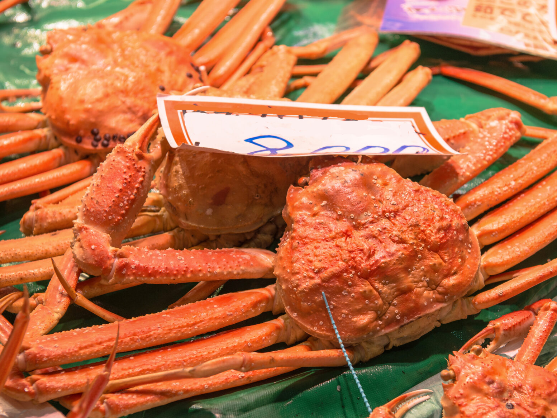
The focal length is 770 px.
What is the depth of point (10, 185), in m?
0.62
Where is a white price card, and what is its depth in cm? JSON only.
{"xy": [295, 128], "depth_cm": 52.1}
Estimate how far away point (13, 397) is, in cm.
45.5
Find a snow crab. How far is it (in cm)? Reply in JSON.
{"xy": [315, 236], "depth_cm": 48.2}
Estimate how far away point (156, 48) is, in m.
0.67
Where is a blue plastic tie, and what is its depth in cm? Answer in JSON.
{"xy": [346, 354], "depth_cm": 48.8}
